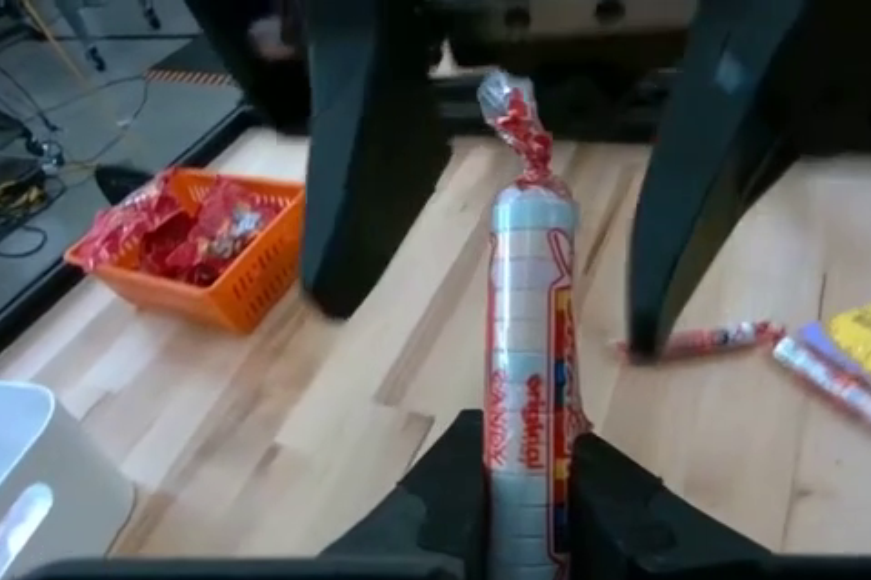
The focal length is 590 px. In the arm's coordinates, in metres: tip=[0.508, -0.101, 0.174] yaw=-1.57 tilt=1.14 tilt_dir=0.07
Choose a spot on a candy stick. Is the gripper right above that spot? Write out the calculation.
Candy stick: at (524, 346)
Spot straight below the gripper: (510, 435)
Gap right in the picture ≈ 0.005 m
Gap up in the picture ≈ -0.006 m, after correcting for the viewing angle (in raw pixels, the point is above the landing spot)
Picture right, in the arm's axes = (cos(yaw), sin(yaw)) = (cos(-1.57), sin(-1.57)) = (0.001, -1.000)
Picture up, in the arm's axes = (-sin(yaw), cos(yaw)) = (1.000, 0.001)
Move = gap right × picture right + gap up × picture up = 0.005 × (0.001, -1.000) + (-0.006) × (1.000, 0.001) = (-0.006, -0.005) m
Goal = tip + move = (0.508, -0.101) + (-0.006, -0.005) = (0.502, -0.106) m
Length of the move = √((-0.006)² + (-0.005)²) = 0.008 m
Lined up (within 0.02 m)? 0.008 < 0.02, so yes
